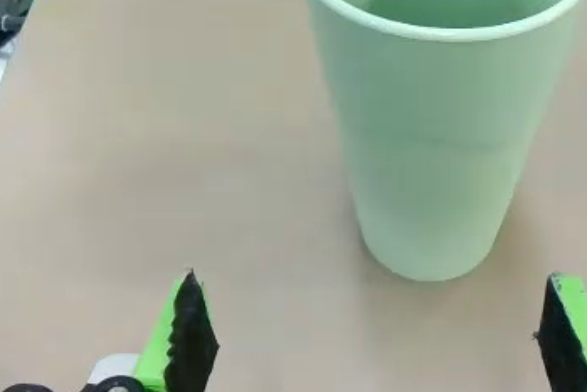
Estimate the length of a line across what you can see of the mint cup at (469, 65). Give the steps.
True size ≈ 7.4 cm
Edge pixels: (332, 98), (571, 41)
Apparent size = sqrt((571 - 332)^2 + (98 - 41)^2) = 246 px
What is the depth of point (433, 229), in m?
0.23
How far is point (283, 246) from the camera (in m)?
0.28
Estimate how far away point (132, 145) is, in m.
0.33
